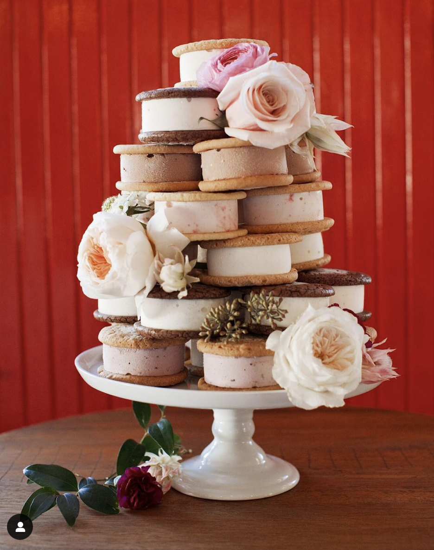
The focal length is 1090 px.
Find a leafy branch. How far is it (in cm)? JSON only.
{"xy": [89, 487], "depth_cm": 90.3}
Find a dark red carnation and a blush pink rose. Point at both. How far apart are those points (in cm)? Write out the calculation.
Dark red carnation: at (138, 489), depth ~ 89.3 cm
Blush pink rose: at (268, 105), depth ~ 87.0 cm
Offset in the image plane ~ 32.8 cm
Depth offset = 89.3 - 87.0 = 2.3 cm
Distance = sqrt(offset in the image plane**2 + depth offset**2) = sqrt(32.8**2 + 2.3**2) = 32.9 cm
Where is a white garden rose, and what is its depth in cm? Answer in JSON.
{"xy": [318, 357], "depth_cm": 84.4}
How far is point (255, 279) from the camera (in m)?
0.901
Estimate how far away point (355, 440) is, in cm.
105.9
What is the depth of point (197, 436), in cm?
109.1
